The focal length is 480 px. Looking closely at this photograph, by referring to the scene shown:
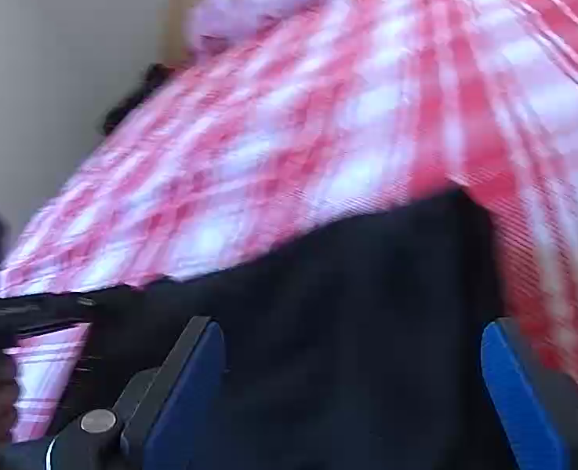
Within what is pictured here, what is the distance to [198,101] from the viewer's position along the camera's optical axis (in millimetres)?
1010

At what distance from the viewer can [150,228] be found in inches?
21.87

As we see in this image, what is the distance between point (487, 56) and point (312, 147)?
214mm

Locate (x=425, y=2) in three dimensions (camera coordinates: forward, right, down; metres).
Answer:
(0.771, 0.238, -0.415)

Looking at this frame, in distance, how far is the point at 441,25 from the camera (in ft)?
2.04

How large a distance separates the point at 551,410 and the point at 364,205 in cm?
26.3

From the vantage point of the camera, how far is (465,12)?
621 mm

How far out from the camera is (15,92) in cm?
179.6

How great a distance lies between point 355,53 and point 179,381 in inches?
27.33

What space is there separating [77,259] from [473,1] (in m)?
0.69

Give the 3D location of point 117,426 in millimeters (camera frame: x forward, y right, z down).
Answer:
(78, -31, 34)

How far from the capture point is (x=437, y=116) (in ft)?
1.33

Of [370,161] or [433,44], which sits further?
[433,44]

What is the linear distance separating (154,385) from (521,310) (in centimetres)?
16.1

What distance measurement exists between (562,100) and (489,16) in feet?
1.13

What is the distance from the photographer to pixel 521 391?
83mm

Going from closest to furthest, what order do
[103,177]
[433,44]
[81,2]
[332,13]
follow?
[433,44] → [103,177] → [332,13] → [81,2]

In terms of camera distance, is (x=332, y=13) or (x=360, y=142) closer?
(x=360, y=142)

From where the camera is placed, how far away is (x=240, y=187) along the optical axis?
0.51m

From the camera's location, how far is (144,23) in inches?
78.25

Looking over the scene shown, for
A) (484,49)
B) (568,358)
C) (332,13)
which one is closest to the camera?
(568,358)

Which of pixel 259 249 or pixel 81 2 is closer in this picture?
pixel 259 249

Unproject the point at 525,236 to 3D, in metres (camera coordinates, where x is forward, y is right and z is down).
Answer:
(0.215, 0.114, 0.002)
